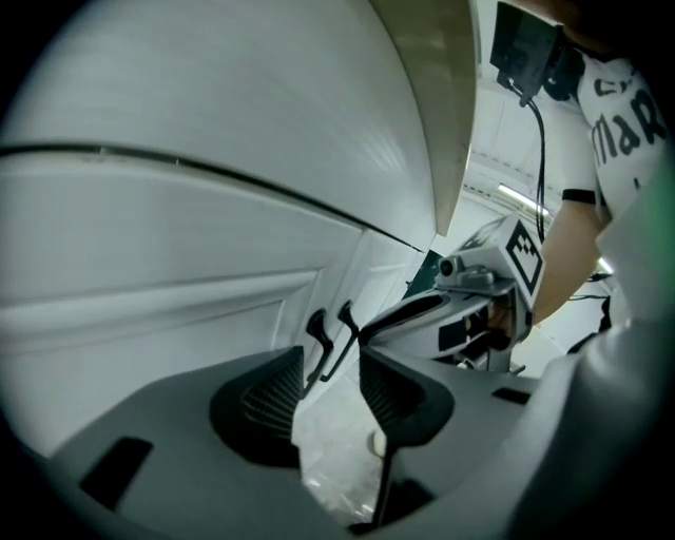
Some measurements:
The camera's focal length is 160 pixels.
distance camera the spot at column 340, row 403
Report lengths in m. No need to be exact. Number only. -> 0.55
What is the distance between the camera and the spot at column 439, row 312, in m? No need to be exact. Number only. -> 0.11
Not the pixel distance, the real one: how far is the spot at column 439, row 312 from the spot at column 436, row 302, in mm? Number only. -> 38
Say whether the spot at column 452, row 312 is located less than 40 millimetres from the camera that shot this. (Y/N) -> N
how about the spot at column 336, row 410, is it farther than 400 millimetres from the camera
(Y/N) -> Y
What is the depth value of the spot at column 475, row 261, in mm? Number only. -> 125
